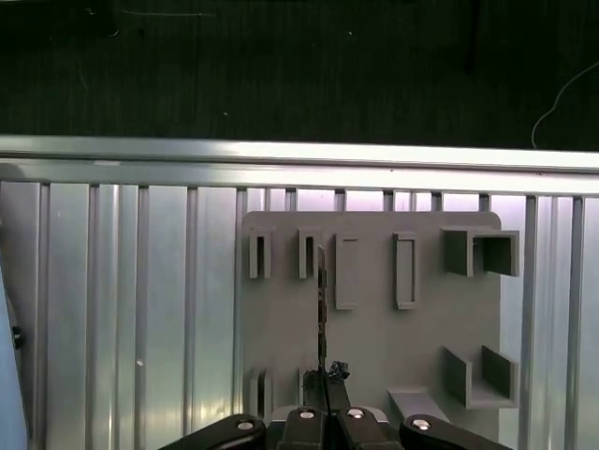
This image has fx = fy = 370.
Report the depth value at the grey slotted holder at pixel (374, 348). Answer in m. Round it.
0.30 m
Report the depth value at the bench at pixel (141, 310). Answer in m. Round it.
0.30 m
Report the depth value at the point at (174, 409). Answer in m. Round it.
0.30 m
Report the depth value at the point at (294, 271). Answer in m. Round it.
0.29 m
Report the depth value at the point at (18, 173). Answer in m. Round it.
0.29 m
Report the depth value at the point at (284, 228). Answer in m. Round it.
0.29 m
